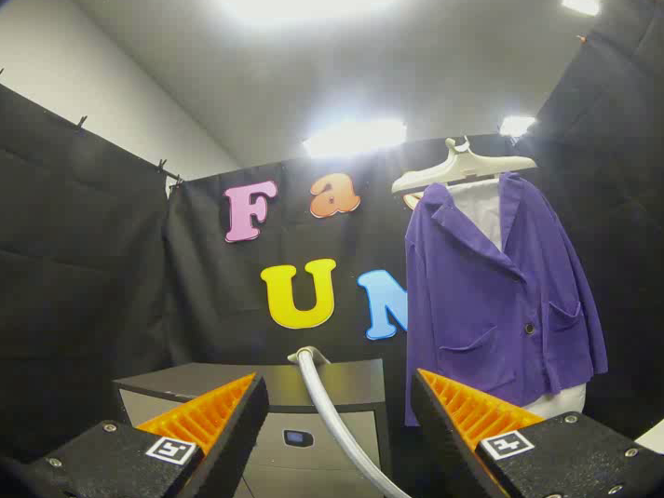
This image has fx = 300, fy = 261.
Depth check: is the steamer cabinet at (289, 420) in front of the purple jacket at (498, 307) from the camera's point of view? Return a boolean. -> True
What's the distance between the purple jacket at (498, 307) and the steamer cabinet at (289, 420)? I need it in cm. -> 44.7 centimeters
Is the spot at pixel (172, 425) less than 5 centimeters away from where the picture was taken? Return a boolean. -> False
